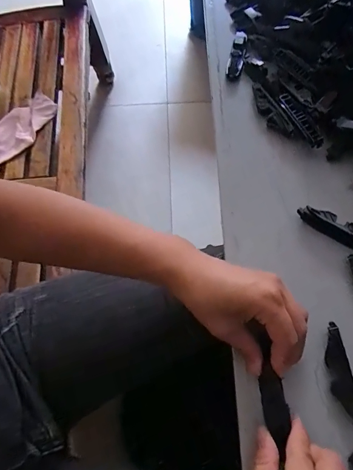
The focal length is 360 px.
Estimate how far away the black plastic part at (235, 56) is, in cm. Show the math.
Endpoints: (243, 32), (231, 81)
Actual size ~ 6.3 cm
Size in pixels = sqrt((243 - 231)**2 + (81 - 32)**2) = 50 px
Distance = focal length * actual size / size in pixels = 360 * 6.3 / 50 = 45.4 cm
